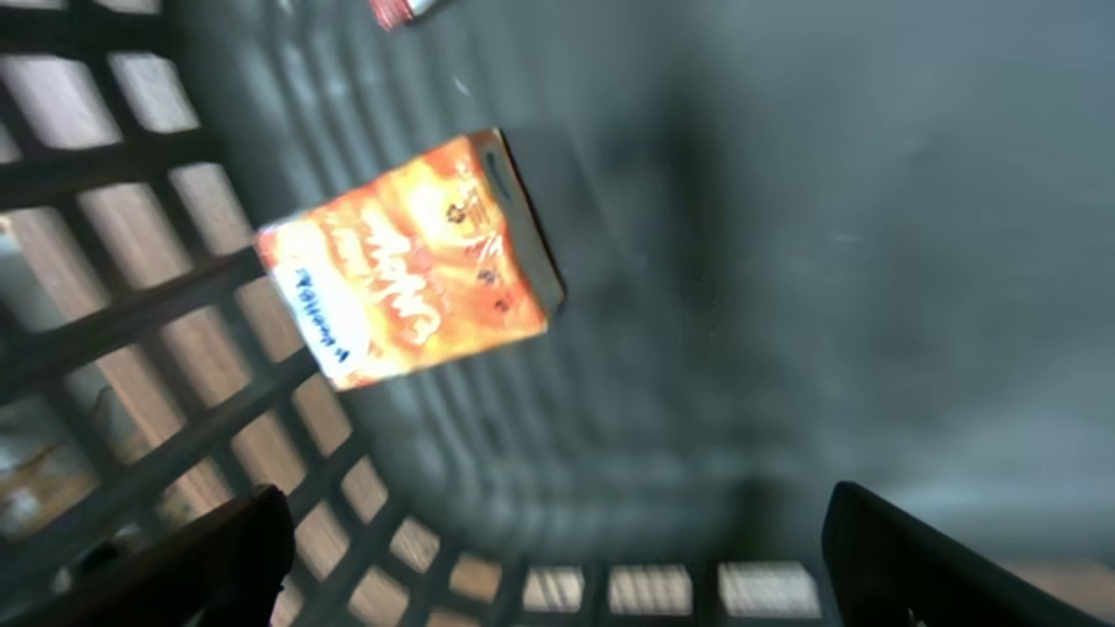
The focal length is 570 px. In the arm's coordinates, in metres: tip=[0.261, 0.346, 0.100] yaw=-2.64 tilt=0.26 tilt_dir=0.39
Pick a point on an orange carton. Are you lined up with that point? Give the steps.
Orange carton: pixel (408, 267)
Spot straight below the gripper: (629, 313)
Gap right in the picture ≈ -0.055 m
Gap up in the picture ≈ 0.019 m
Picture right, in the arm's axes = (cos(yaw), sin(yaw)) = (cos(-2.64), sin(-2.64)) = (-0.877, -0.481)
Picture up, in the arm's axes = (-sin(yaw), cos(yaw)) = (0.481, -0.877)
Move = gap right × picture right + gap up × picture up = -0.055 × (-0.877, -0.481) + 0.019 × (0.481, -0.877) = (0.057, 0.010) m
Goal = tip + move = (0.261, 0.346) + (0.057, 0.010) = (0.318, 0.356) m
Distance to move = √(0.057² + 0.010²) = 0.058 m
Lined up (within 0.02 m)? 0.058 ≥ 0.02, so no
